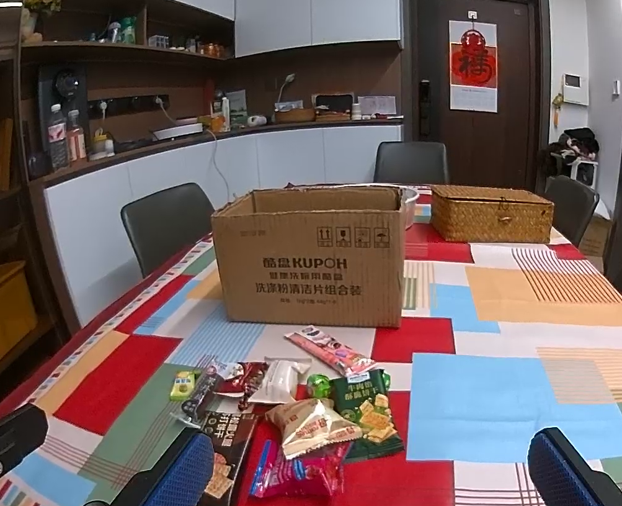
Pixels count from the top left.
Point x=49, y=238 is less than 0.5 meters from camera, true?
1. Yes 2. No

2. No

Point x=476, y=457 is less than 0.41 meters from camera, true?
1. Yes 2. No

1. Yes

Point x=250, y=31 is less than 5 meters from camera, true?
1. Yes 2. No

1. Yes

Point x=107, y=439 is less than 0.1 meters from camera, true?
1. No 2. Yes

1. No

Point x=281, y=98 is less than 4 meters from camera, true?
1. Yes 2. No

1. Yes

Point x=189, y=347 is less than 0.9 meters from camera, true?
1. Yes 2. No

1. Yes

